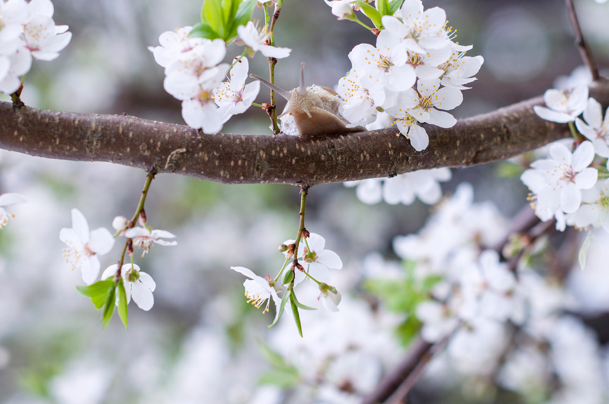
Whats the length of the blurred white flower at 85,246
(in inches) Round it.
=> 1 inch
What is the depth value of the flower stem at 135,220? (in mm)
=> 174 millimeters
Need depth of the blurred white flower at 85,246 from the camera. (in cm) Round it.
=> 18 centimeters
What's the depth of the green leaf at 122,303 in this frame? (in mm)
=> 181 millimeters
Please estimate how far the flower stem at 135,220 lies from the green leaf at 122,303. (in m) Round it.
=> 0.03 meters
